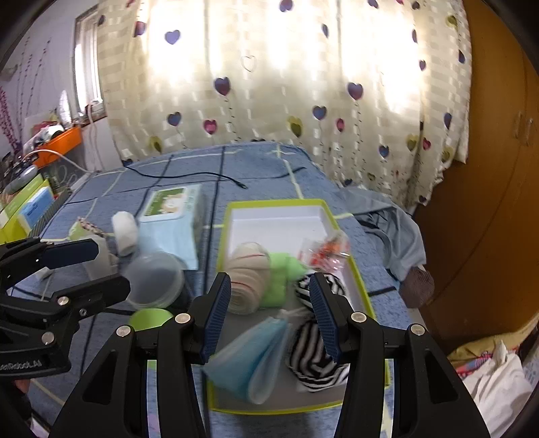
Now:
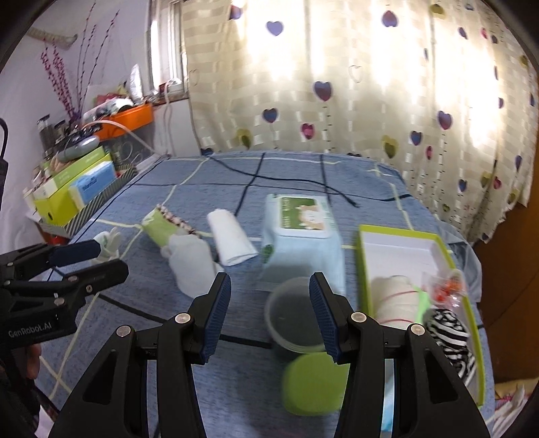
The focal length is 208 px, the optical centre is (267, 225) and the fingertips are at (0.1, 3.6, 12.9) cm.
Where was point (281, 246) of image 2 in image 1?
[143, 231]
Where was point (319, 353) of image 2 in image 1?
[155, 308]
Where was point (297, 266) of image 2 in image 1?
[155, 246]
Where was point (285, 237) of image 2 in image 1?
[145, 223]
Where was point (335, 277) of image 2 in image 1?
[187, 251]
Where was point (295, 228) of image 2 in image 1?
[153, 215]
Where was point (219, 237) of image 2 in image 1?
[117, 234]
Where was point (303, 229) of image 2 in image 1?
[159, 214]
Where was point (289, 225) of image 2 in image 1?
[150, 212]
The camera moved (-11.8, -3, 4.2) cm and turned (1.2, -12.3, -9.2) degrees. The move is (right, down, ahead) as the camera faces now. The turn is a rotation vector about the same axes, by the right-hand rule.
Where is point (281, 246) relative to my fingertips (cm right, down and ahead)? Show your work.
Match in image 1: (143, 231)
Lens distortion: too large to triangulate
Depth: about 21.1 cm
Right of the camera = (x - centre x) * depth / focal length = (281 - 267) * 21.1 / 208 = 1.4 cm
Down from the camera = (y - centre y) * depth / focal length = (246 - 225) * 21.1 / 208 = 2.1 cm
From the fingertips = (right, down, depth) - fingertips = (1.4, 2.1, 21.1) - (0.1, 3.6, 12.9) = (1.3, -1.5, 8.2) cm
Is that point where the fingertips would close? no
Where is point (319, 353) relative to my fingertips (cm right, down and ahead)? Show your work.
Match in image 1: (155, 308)
Lens distortion: too large to triangulate
Depth: about 12.6 cm
Right of the camera: about 3.7 cm
Down from the camera: about 9.2 cm
From the fingertips = (right, down, depth) - fingertips = (3.7, 9.2, 12.6) - (0.1, 3.6, 12.9) = (3.6, 5.6, -0.3) cm
Is that point where the fingertips would close? no
